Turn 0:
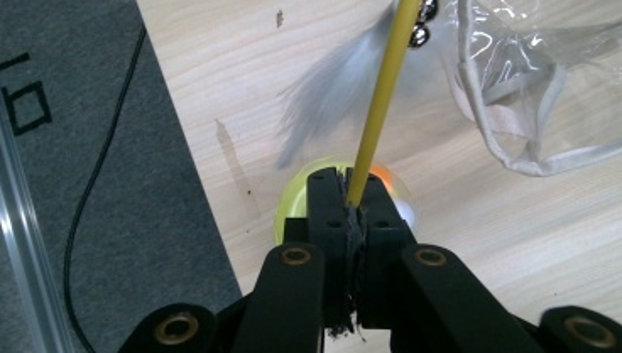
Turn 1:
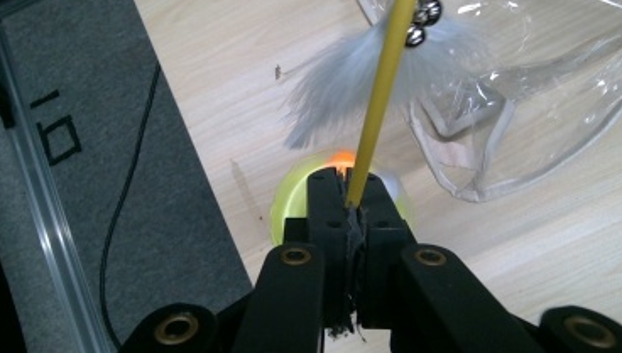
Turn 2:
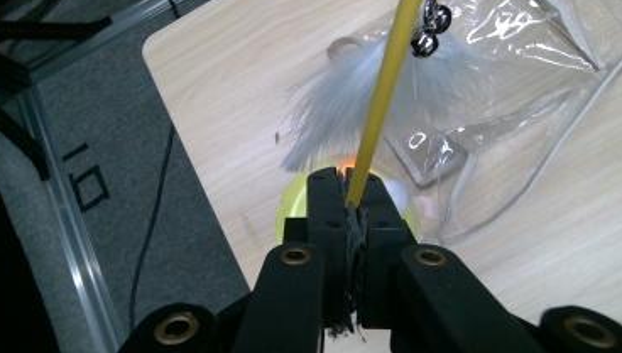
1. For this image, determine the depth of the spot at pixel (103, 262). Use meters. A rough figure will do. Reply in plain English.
It's 1.14 m away.
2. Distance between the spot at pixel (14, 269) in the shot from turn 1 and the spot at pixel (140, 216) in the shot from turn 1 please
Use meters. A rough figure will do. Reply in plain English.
Looks like 0.41 m.
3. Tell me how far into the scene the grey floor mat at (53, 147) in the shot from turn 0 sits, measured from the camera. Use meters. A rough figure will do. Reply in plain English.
Estimated at 0.98 m.
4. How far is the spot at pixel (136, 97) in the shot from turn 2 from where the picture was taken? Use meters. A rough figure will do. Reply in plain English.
It's about 1.22 m away.
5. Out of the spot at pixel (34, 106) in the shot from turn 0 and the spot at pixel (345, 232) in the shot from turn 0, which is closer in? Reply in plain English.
The spot at pixel (345, 232) in the shot from turn 0 is the nearer one.
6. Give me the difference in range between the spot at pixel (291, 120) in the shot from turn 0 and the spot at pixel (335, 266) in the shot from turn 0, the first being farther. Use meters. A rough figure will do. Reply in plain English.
0.22 m more distance.
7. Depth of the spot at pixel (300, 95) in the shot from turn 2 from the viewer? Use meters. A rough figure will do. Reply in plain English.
Around 0.46 m.
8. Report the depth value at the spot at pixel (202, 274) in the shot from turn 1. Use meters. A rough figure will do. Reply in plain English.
It's about 1.02 m away.
